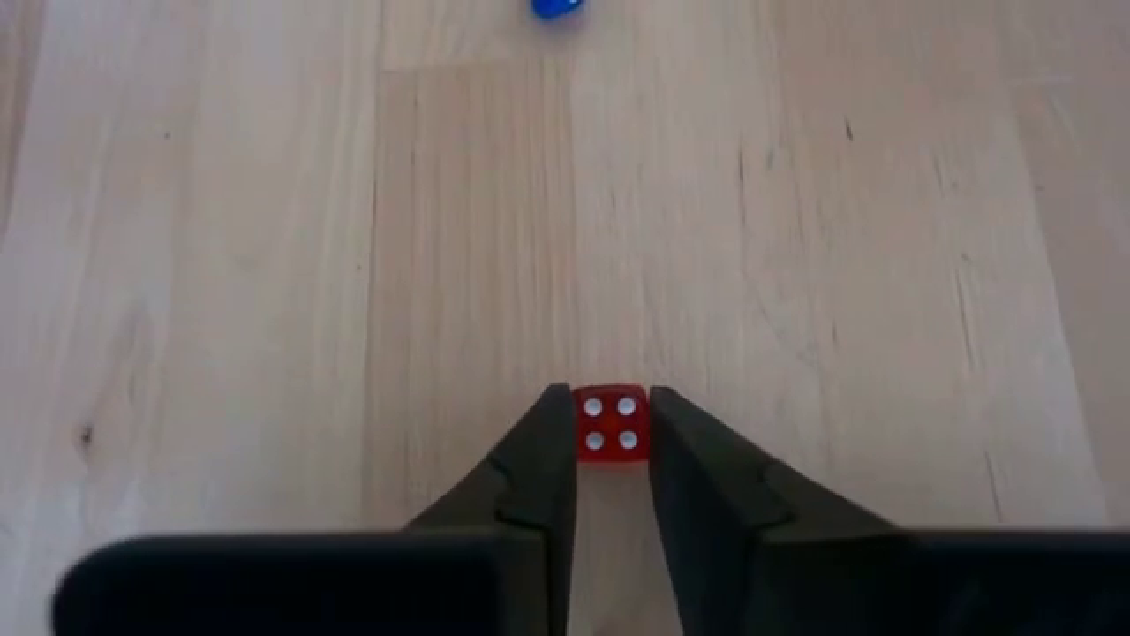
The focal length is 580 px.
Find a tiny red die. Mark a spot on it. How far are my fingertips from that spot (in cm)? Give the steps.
Where the fingertips would meet: pixel (617, 414), depth ≈ 10.9 cm
Tiny red die: pixel (613, 424), depth ≈ 11.0 cm
Ahead = object depth − fingertip depth = 11.0 − 10.9 = 0.1 cm
Right of the fingertips ≈ -0.1 cm
Down from the fingertips ≈ 0.2 cm
Distance = √(ahead² + right² + down²) = √(0.1² + (-0.1)² + 0.2²) = 0.2 cm
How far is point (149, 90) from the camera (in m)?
0.144
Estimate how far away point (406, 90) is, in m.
0.135
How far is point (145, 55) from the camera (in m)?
0.146
